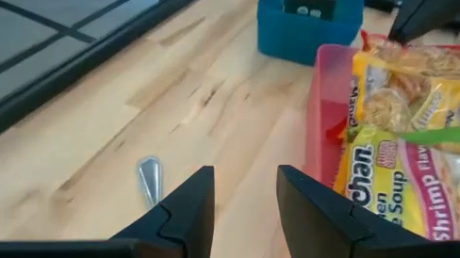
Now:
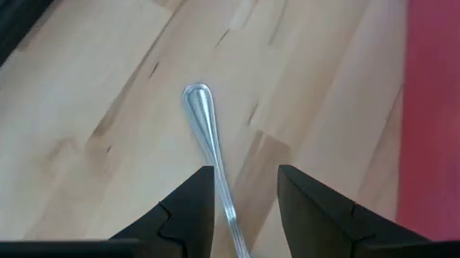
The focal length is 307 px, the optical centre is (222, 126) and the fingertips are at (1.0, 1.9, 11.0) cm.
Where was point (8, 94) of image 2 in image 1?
out of view
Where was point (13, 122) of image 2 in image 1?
out of view
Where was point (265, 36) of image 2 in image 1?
[206, 129]
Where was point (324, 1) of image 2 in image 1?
[250, 111]
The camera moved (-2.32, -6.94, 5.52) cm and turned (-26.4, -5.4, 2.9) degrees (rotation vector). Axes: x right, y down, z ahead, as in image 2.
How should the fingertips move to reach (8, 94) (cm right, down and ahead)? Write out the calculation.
Match in image 1: out of view, so can't triangulate
Estimated depth ≈ 22.4 cm
Right of the camera ≈ -15.8 cm
Down from the camera ≈ -2.4 cm
From the fingertips = (right, down, depth) − fingertips = (-15.8, -2.4, 22.4) − (1.0, 1.9, 11.0) = (-16.8, -4.3, 11.4) cm
Between the fingers? no
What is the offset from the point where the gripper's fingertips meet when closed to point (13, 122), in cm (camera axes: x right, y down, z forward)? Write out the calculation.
Match in image 1: out of view, so can't triangulate
Estimated depth ≈ 21.8 cm
Right of the camera ≈ -15.0 cm
Down from the camera ≈ -0.3 cm
From the fingertips = (right, down, depth) − fingertips = (-15.0, -0.3, 21.8) − (1.0, 1.9, 11.0) = (-16.0, -2.2, 10.8) cm
Between the fingers? no
